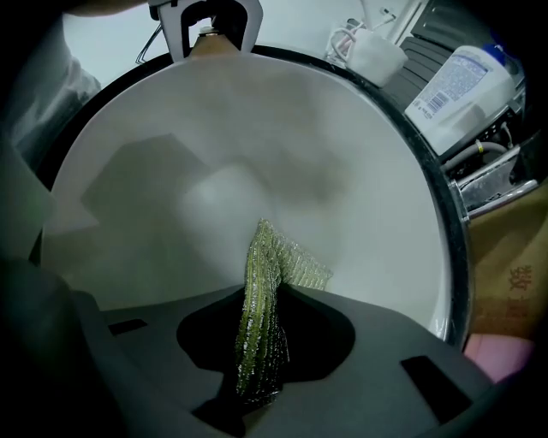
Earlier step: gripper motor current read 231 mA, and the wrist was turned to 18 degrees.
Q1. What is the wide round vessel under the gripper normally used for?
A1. Cooking food

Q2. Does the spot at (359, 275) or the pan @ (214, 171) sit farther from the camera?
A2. The pan @ (214, 171)

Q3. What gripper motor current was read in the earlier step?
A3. The gripper motor current was 231 mA.

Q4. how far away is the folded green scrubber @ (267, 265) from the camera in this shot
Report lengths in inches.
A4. Approximately 4.1 inches

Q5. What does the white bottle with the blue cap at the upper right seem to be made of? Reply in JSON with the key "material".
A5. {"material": "plastic"}

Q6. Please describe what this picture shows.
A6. A dark gripper holds a folded, shiny green strip of ribbed material over a round, pale pan with a dark rim, with a white bottle and other items to the right.

